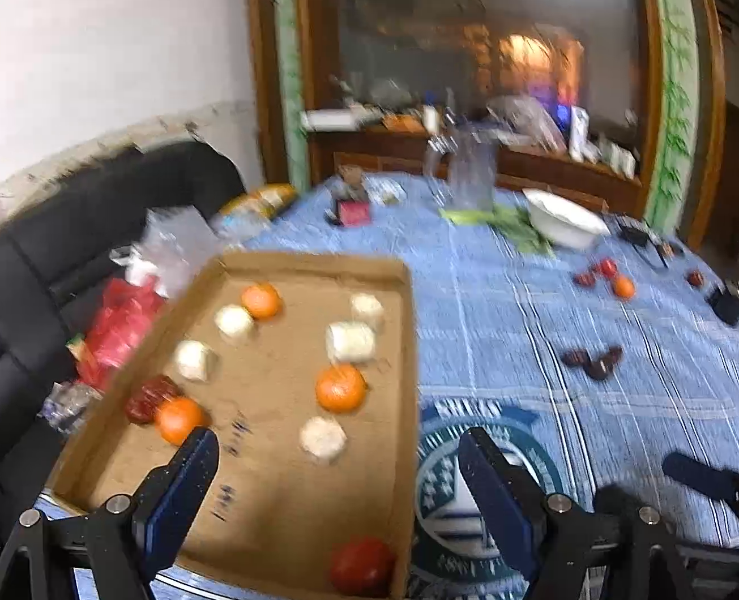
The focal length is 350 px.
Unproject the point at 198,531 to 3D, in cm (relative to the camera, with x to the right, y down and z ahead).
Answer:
(-9.6, 13.1, 14.8)

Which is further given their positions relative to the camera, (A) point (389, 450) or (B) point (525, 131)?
(B) point (525, 131)

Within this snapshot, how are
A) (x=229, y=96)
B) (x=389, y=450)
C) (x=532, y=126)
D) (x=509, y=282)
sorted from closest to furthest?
(x=389, y=450), (x=509, y=282), (x=532, y=126), (x=229, y=96)

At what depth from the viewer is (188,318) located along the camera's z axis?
0.297 metres

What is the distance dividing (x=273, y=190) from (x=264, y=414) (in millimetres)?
1286

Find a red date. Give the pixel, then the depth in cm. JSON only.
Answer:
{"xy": [150, 399], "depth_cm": 20.1}

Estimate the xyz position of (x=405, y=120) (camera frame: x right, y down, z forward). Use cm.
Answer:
(13.3, -61.7, 107.9)

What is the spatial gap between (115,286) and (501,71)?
131.1 centimetres

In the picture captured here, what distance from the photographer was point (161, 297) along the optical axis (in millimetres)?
689

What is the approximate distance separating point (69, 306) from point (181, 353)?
0.810m

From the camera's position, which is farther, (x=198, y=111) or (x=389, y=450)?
(x=198, y=111)

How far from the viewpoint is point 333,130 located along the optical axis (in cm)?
120.2

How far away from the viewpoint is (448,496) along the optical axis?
0.603 feet

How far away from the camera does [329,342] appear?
0.265m

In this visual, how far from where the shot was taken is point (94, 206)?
78.0 centimetres

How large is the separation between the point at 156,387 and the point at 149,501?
0.584 feet

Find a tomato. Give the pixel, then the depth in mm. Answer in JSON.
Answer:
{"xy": [361, 566], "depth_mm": 126}

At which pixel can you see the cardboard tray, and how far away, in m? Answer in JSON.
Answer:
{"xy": [409, 407], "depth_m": 0.212}

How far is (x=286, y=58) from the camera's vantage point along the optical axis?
1.235m

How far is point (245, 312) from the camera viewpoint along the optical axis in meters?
0.281
